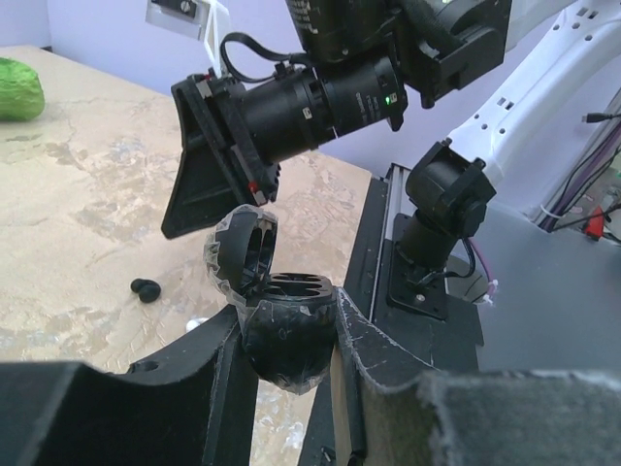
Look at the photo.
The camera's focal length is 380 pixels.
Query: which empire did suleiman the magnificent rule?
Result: the ottoman empire
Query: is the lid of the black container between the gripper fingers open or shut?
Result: the lid is open.
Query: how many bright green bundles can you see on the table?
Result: there's one green bundle.
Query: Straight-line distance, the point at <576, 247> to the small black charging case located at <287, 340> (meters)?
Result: 0.755 metres
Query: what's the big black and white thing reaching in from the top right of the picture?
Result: a robot arm
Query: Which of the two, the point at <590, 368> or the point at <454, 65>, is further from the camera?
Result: The point at <590, 368>
